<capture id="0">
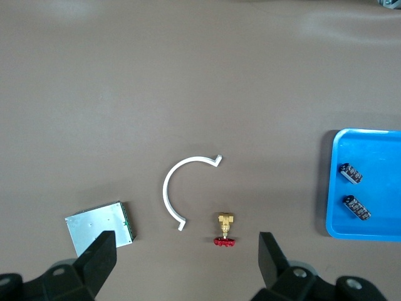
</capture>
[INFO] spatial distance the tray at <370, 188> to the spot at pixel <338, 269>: 22 cm
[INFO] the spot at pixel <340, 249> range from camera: 61 cm
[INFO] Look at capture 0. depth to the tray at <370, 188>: 60 cm
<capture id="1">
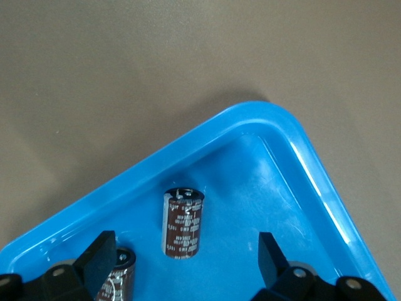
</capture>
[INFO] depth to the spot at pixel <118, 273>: 19 cm
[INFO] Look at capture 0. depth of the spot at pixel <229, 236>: 59 cm
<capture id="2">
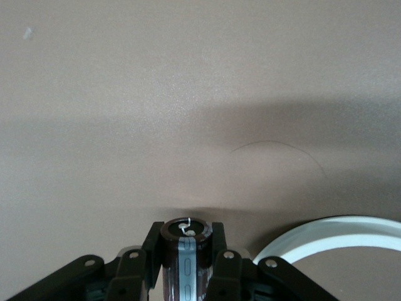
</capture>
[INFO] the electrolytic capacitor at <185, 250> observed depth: 13 cm
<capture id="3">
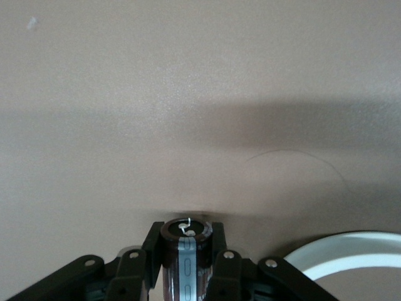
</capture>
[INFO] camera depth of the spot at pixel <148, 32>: 16 cm
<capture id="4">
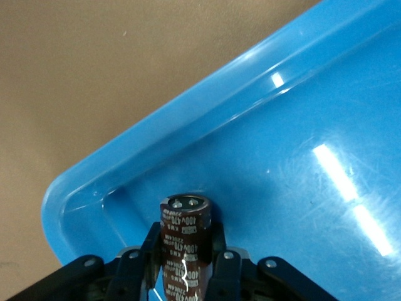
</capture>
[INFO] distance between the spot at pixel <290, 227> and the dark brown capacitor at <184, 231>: 7 cm
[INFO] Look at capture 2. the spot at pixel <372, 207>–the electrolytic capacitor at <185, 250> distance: 12 cm
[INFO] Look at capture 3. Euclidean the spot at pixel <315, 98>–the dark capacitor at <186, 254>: 12 cm
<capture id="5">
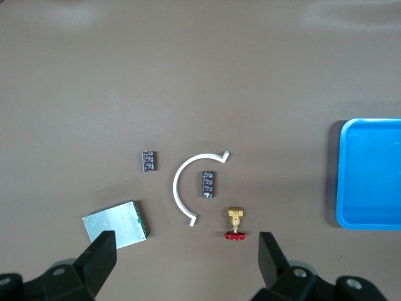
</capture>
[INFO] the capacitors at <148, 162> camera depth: 57 cm
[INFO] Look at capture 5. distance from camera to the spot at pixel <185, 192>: 60 cm
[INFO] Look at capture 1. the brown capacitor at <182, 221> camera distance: 17 cm
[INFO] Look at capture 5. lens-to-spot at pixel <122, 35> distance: 58 cm
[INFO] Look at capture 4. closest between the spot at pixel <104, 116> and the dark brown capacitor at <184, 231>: The dark brown capacitor at <184, 231>
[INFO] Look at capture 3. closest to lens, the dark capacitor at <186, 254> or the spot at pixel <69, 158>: The dark capacitor at <186, 254>
